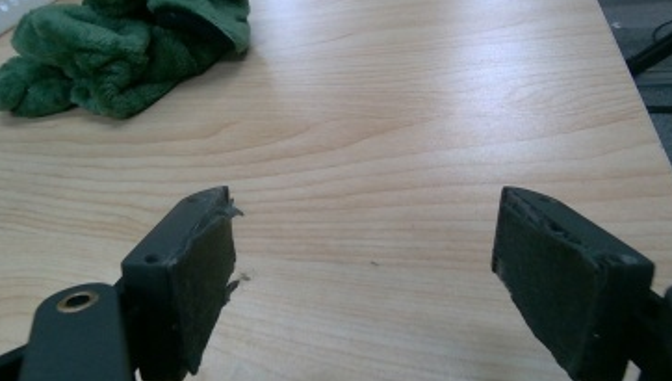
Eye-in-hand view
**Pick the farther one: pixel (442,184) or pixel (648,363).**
Pixel (442,184).

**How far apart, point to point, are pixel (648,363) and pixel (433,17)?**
25.3 centimeters.

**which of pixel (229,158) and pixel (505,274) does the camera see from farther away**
Pixel (229,158).

